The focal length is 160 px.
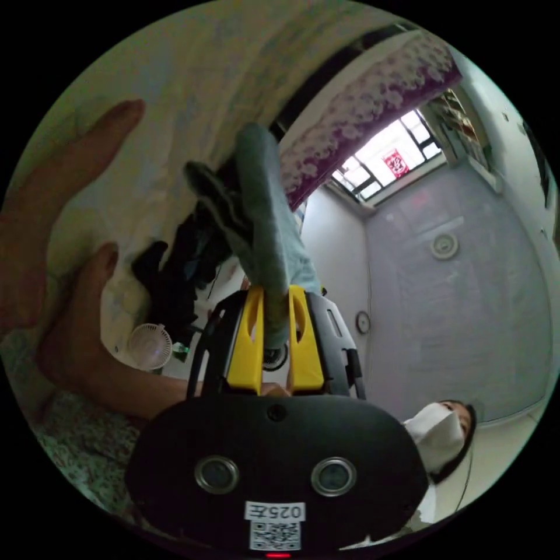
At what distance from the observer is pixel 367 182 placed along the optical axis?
3.266m

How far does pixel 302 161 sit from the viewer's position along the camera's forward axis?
836 mm

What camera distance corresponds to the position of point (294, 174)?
934mm

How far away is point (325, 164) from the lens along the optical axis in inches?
32.88

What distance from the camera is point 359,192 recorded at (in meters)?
3.527

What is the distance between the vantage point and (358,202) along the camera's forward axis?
356.3cm

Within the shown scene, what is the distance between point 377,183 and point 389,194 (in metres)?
0.409

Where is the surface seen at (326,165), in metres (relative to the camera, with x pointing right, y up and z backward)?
(0.272, 0.748, -0.840)

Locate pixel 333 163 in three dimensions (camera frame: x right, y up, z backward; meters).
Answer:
(0.312, 0.755, -0.818)

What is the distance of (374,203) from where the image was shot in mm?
3570

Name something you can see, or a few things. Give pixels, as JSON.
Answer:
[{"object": "small white fan", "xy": [150, 346]}]

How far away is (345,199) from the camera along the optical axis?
3.581 m
